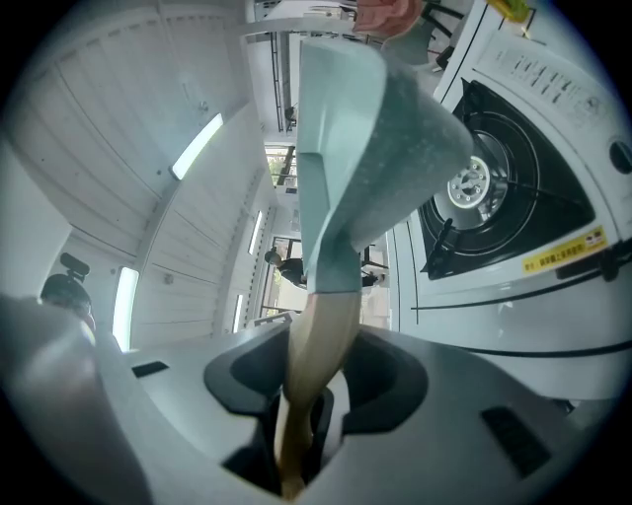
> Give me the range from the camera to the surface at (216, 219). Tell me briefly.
It's about 8.1 feet away.
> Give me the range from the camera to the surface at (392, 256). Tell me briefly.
It's about 1.5 feet away.
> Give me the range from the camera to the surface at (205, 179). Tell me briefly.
It's about 6.4 feet away.
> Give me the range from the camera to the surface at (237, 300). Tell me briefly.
It's about 9.6 feet away.
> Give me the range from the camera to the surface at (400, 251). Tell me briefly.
It's about 1.3 feet away.
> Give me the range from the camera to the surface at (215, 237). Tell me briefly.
It's about 8.2 feet away.
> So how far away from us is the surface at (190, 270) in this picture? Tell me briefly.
Around 6.2 feet.
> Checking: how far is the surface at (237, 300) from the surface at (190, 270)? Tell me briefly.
Roughly 4.2 feet.
